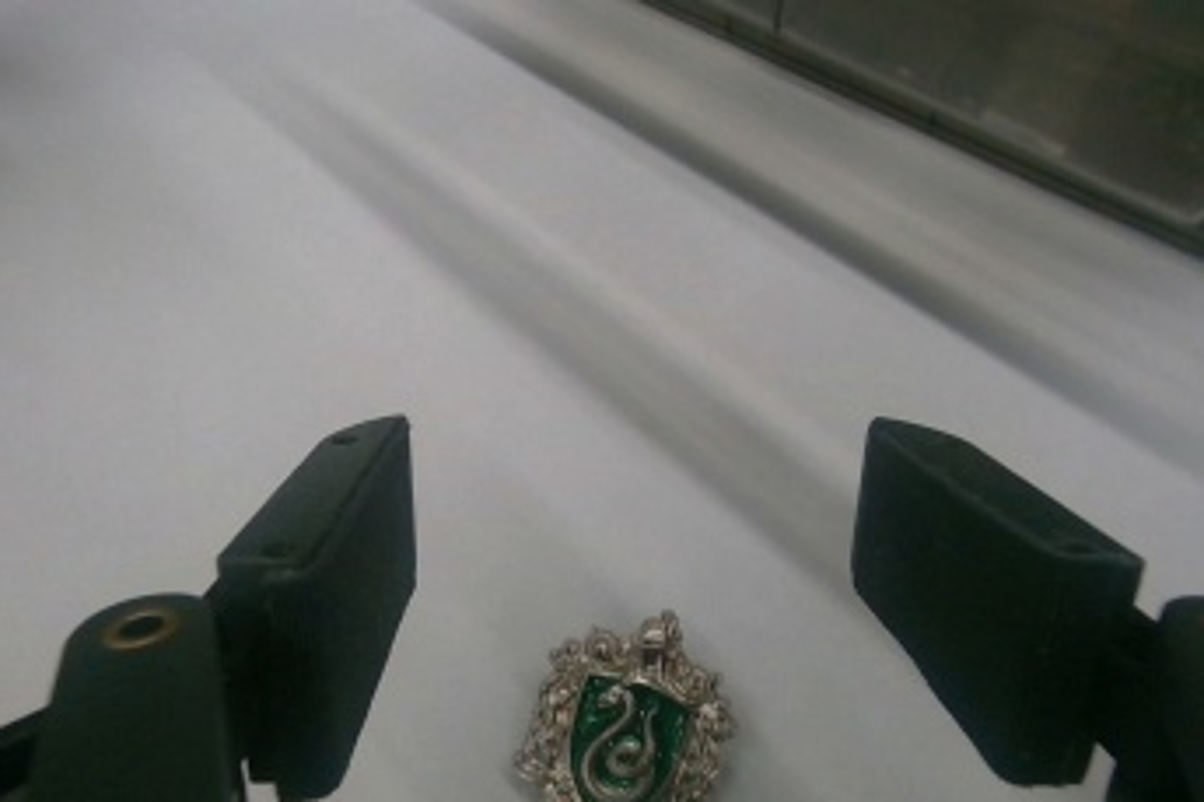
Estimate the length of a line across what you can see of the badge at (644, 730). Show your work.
Real span ≈ 3.2 cm
Opposite edges: (541, 695), (723, 757)
Span in the image = √((723 − 541)² + (757 − 695)²) = 192 px
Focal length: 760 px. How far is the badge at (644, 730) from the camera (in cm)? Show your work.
Depth = focal length × real span / span in the image = 760 × 3.2 / 192 = 12.7 cm
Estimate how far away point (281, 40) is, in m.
0.267
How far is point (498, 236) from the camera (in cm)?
20.6
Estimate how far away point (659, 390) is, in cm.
17.5
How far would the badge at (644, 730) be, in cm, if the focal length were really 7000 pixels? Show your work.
Depth = focal length × real span / span in the image = 7000 × 3.2 / 192 = 116.7 cm
